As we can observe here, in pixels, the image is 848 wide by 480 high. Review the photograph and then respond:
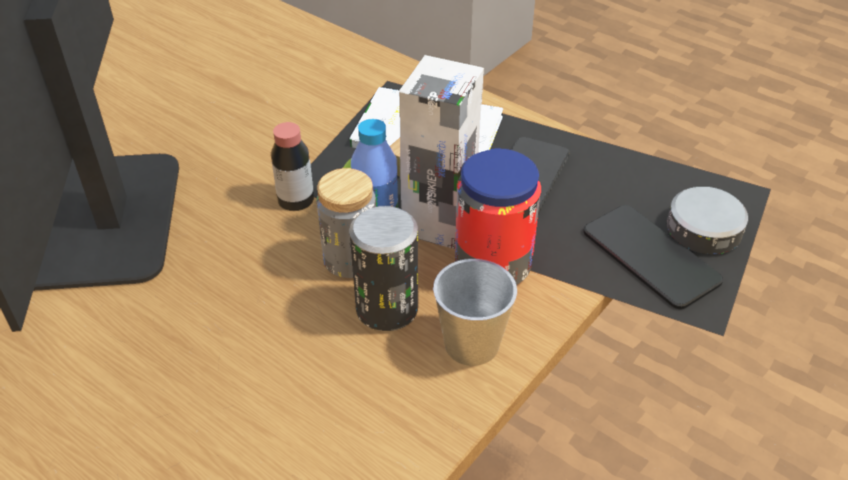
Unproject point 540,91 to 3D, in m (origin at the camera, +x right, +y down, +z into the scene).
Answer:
(0.326, -0.415, 2.485)

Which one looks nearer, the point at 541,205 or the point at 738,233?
the point at 738,233

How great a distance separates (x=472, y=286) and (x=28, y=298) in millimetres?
416

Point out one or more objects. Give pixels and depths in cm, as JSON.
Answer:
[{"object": "phone", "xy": [653, 256], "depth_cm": 98.9}, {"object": "bottle", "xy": [291, 168], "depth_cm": 101.0}]

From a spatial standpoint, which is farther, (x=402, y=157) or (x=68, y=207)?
(x=68, y=207)

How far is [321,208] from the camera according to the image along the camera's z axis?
918 mm

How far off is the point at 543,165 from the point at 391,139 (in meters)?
0.20

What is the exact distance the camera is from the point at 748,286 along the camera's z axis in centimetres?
195.1

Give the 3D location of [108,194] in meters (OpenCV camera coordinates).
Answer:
(-0.349, -0.050, 0.984)

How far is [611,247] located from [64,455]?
0.60 metres

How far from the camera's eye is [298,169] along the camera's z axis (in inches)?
39.94

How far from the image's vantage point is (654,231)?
101.8cm

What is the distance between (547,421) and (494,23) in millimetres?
1208

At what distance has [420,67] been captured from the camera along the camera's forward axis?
91.8 centimetres

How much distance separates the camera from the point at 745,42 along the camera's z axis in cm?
266.8

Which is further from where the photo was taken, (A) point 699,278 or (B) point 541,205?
(B) point 541,205

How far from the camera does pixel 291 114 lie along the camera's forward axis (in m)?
1.19

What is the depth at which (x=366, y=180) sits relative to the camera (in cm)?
92.1
